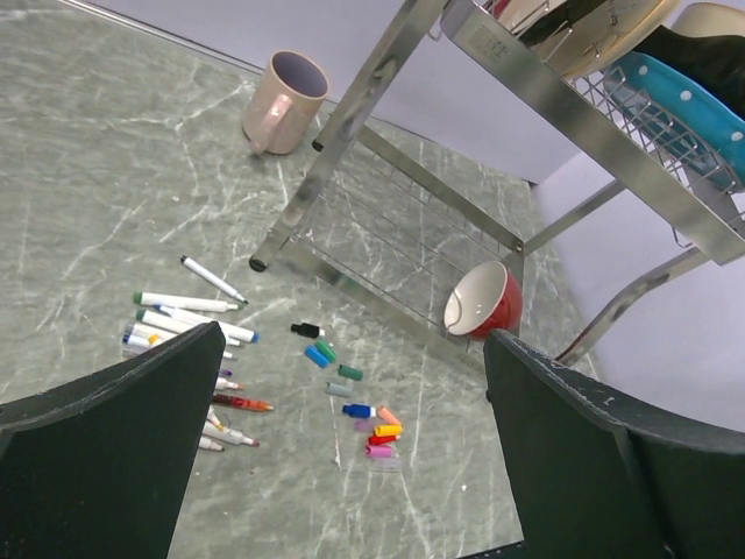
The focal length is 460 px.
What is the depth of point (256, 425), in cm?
46.8
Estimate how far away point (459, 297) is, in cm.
66.8
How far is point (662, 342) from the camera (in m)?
0.827
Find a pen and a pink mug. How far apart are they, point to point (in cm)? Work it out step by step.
Pen: pixel (192, 264), depth ≈ 50.7 cm
Pink mug: pixel (291, 93), depth ≈ 57.2 cm
Gap across the image ≈ 23.9 cm
Depth gap = 57.2 − 50.7 = 6.5 cm
Straight-line distance = √(gap across the image² + depth gap²) = √(23.9² + 6.5²) = 24.8 cm
